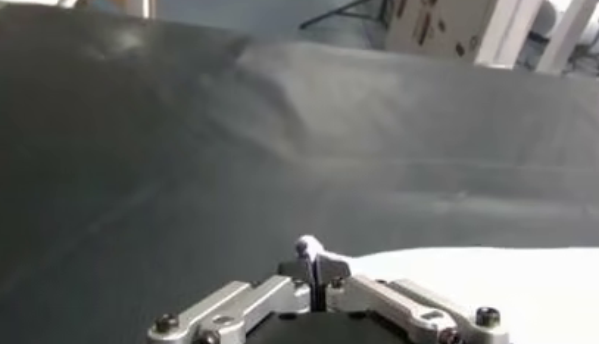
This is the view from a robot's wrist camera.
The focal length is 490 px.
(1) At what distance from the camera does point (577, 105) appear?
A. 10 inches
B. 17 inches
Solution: B.
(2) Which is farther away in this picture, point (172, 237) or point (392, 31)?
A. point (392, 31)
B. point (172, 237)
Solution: A.
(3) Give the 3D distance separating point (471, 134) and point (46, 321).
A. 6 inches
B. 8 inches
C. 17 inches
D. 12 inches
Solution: D.
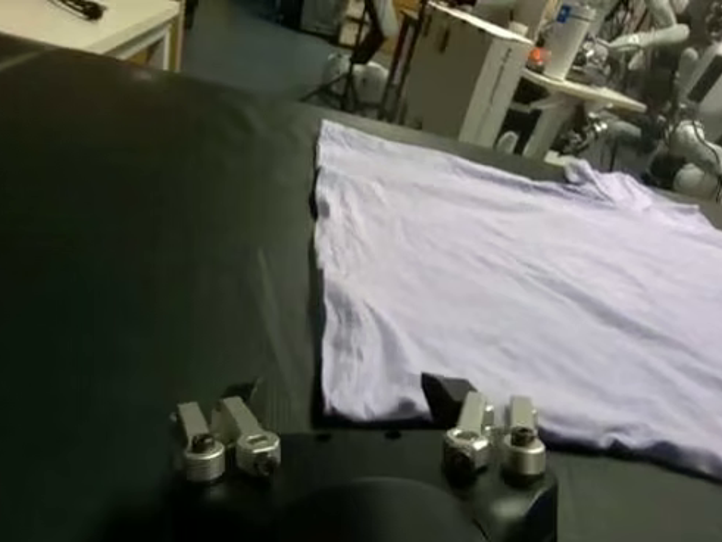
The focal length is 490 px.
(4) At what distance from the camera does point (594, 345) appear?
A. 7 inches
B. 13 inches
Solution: B.
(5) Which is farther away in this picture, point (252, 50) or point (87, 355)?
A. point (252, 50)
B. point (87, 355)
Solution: A.
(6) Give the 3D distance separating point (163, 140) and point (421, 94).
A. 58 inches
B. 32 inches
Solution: A.
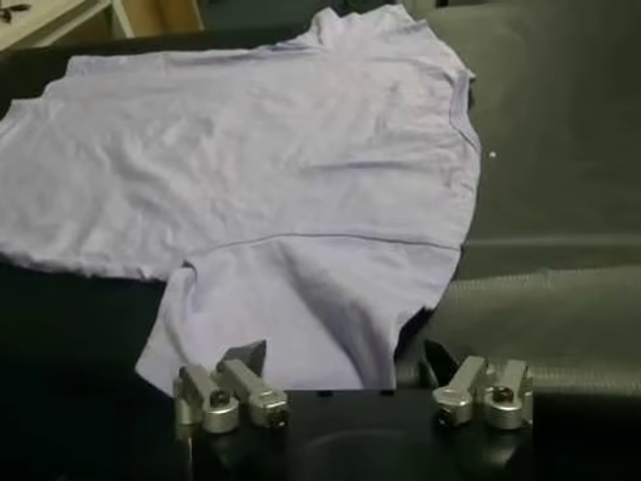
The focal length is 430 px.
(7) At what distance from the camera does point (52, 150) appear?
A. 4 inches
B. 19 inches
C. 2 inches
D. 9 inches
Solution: B.
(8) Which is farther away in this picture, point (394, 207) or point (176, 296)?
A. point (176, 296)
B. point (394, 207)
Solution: B.
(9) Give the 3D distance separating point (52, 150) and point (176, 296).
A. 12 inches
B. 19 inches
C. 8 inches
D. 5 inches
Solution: A.
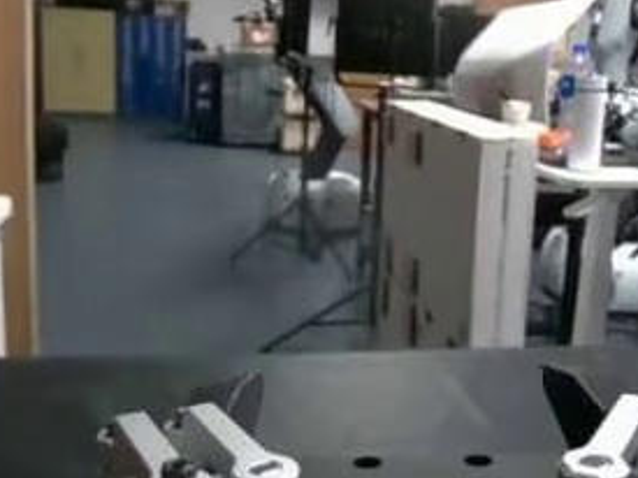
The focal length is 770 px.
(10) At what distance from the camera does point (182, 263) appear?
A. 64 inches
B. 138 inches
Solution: B.
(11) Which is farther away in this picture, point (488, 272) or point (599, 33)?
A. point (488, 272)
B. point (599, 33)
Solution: B.
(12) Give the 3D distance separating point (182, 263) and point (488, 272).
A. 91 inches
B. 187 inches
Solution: A.
